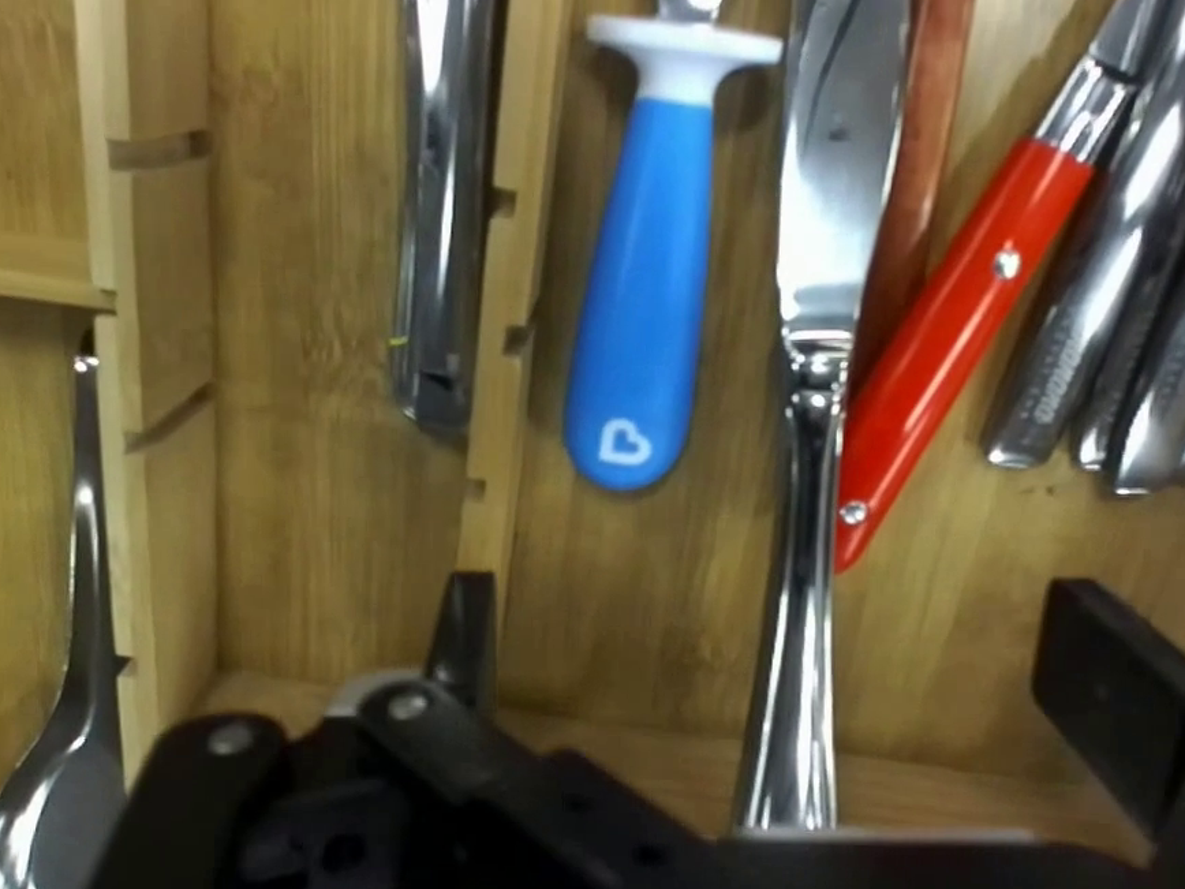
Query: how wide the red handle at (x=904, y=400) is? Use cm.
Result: 1.5
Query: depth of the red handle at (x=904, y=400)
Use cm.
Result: 18.1
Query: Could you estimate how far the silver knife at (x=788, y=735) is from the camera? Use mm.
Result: 187
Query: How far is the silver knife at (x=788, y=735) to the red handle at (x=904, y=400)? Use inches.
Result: 2.6
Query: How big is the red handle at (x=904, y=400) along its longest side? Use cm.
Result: 6.9
